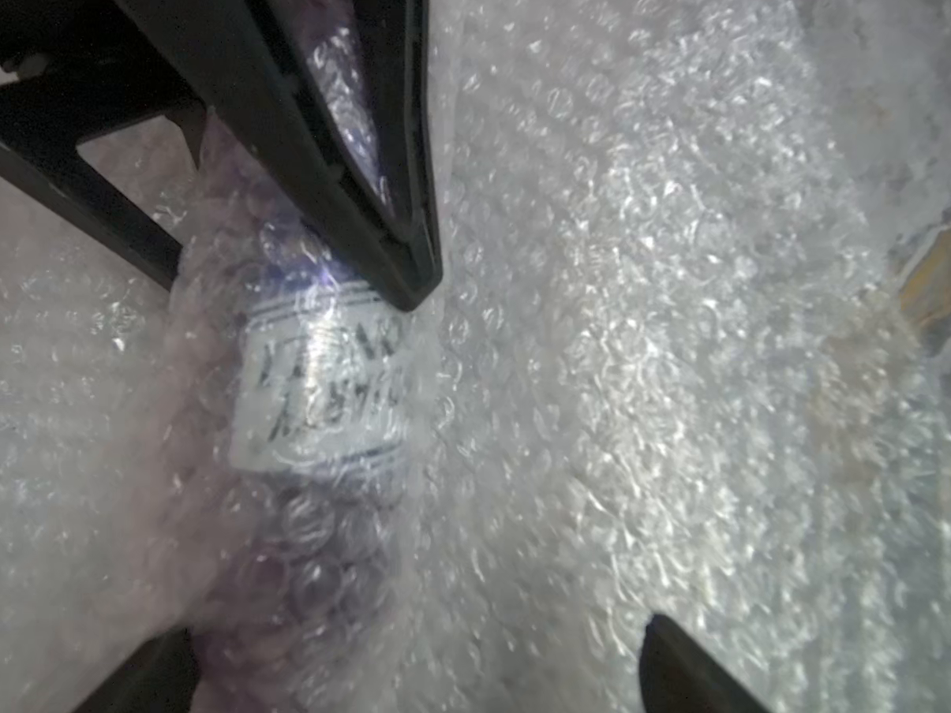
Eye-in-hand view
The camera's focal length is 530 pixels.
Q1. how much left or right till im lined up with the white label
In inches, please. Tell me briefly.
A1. Around 0.6 inches to the left.

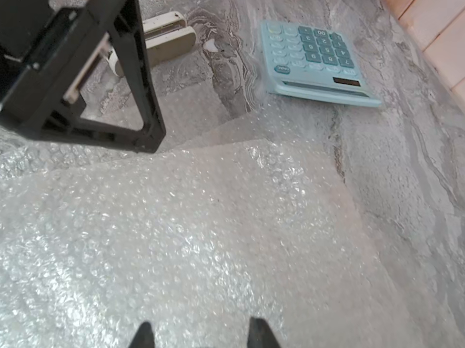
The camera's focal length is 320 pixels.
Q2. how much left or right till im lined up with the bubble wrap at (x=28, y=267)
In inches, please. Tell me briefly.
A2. Around 5.5 inches to the left.

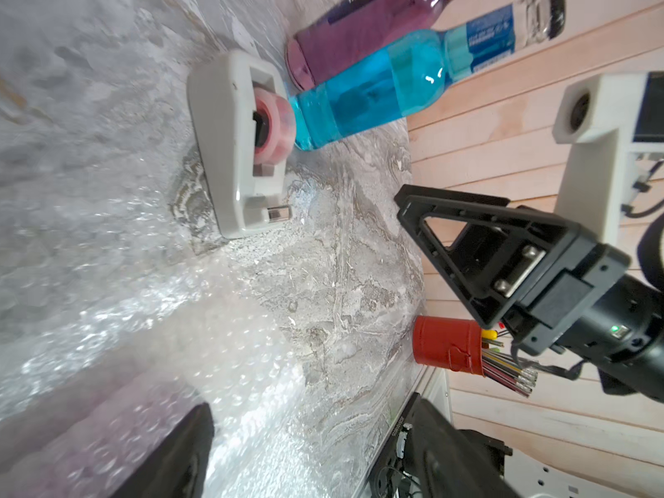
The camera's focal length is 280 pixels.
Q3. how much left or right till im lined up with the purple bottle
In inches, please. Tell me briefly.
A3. Around 1.6 inches to the right.

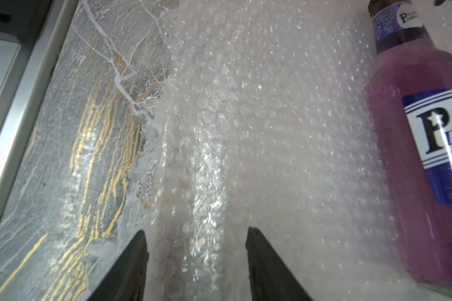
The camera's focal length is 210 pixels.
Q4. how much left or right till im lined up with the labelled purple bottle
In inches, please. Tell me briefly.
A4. Around 5.5 inches to the right.

